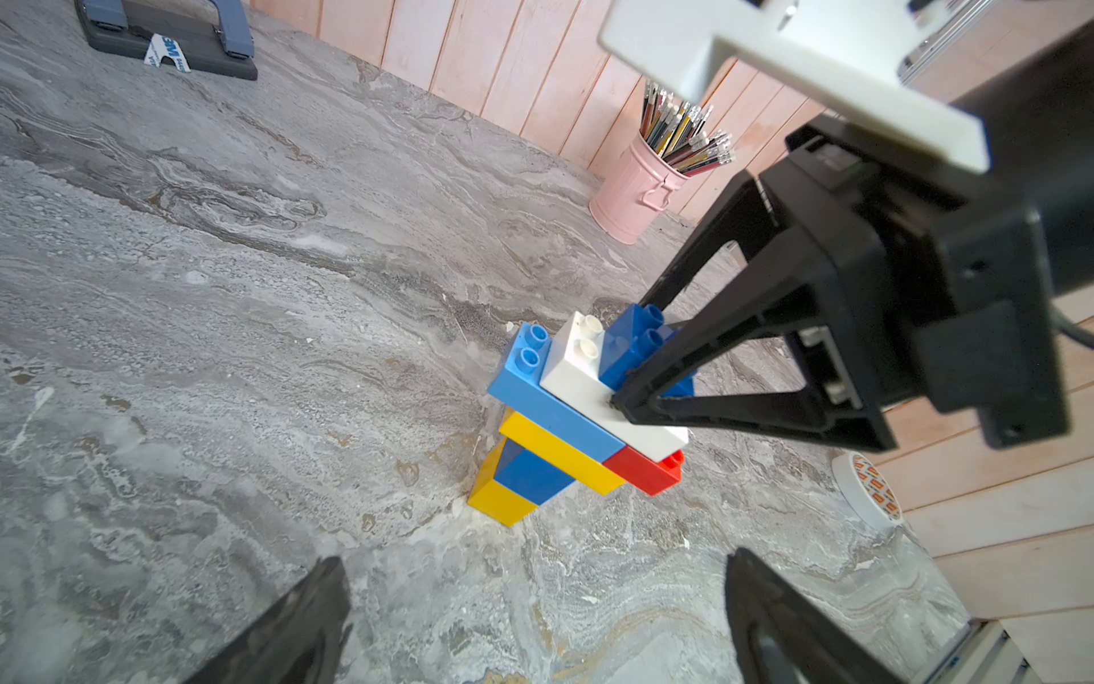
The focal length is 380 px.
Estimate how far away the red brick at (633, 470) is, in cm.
15.2
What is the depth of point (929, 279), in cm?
7.5
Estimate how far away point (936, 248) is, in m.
0.07
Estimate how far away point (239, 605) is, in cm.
16.2
